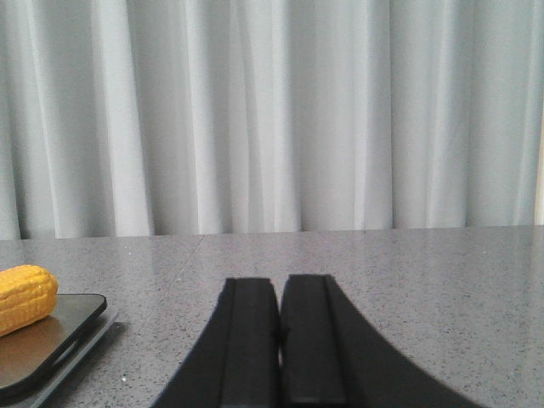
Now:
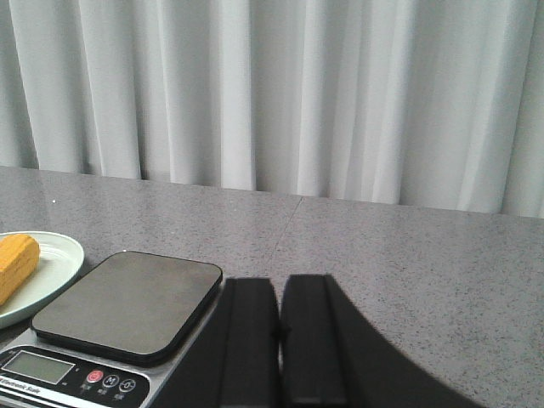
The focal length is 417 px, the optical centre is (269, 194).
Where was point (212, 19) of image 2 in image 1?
[94, 65]
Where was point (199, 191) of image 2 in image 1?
[89, 242]
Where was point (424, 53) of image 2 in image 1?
[303, 88]
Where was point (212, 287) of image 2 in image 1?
[92, 315]
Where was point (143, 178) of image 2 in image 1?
[23, 237]
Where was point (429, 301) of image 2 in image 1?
hidden
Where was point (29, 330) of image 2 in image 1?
out of view
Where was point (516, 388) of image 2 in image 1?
[424, 363]
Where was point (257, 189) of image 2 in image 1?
[155, 234]
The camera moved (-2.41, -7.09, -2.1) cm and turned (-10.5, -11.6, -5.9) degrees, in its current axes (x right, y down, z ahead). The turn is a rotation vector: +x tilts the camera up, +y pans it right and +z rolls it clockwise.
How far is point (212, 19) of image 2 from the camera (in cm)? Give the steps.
In image 1: (94, 65)
Lens distortion: small
Without the rotation = (94, 65) rotated by (10.5, 11.6, 5.9) degrees = (195, -28)
Disparity in y = -28 - 19 = -47 px
Pixels from centre = -28 - 194 = -222 px
Depth = (focal length * move down - pixels from centre * move ahead) / disparity = (417 * (-7.09) - (-222) * (-2.1)) / (-47) = (-2956.53 - 466.2) / (-47) = -3422.73 / (-47) = 72.8 cm
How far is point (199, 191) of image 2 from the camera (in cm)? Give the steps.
In image 1: (89, 242)
Lens distortion: small
Without the rotation = (89, 242) rotated by (10.5, 11.6, 5.9) degrees = (183, 151)
Disparity in y = 151 - 191 = -40 px
Pixels from centre = 151 - 194 = -43 px
Depth = (focal length * move down - pixels from centre * move ahead) / disparity = (417 * (-7.09) - (-43) * (-2.1)) / (-40) = (-2956.53 - 90.3) / (-40) = -3046.83 / (-40) = 76.2 cm
